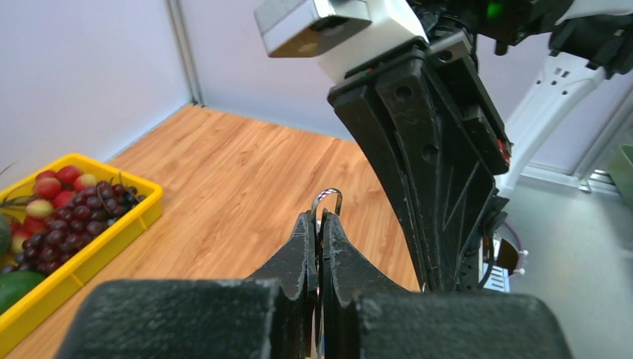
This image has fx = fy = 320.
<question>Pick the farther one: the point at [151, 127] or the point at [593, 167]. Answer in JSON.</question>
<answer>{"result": "point at [151, 127]"}</answer>
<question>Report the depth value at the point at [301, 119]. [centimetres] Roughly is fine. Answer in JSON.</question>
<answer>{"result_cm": 90}</answer>
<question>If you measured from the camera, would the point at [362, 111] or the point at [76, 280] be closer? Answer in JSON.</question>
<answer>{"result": "point at [362, 111]"}</answer>
